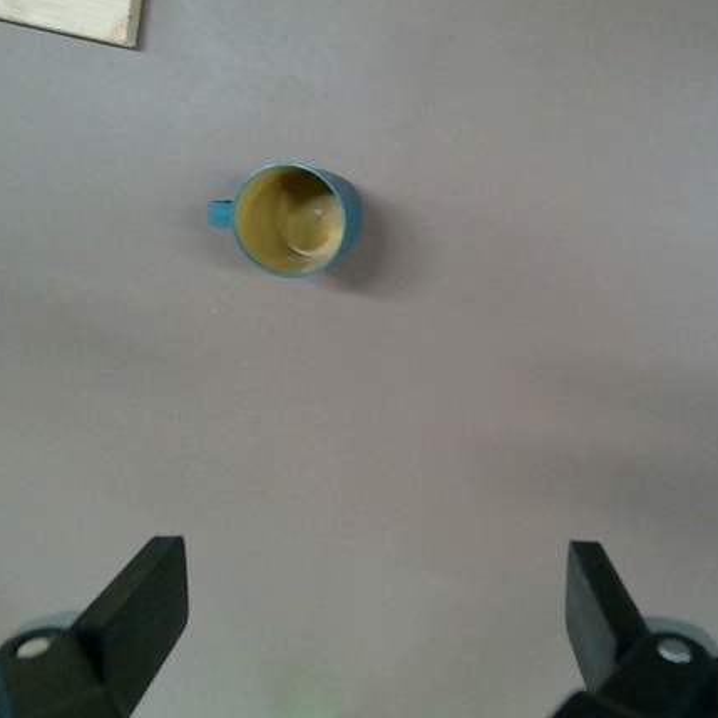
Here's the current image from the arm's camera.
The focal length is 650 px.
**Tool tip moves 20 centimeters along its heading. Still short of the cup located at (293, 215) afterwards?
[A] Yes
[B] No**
[A] Yes

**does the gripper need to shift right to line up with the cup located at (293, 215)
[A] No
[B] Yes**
[A] No

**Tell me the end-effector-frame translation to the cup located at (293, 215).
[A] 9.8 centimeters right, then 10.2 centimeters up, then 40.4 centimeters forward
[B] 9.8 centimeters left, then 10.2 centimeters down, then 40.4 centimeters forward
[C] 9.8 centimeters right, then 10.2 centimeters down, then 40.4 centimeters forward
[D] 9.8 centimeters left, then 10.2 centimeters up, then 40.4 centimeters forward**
[D] 9.8 centimeters left, then 10.2 centimeters up, then 40.4 centimeters forward

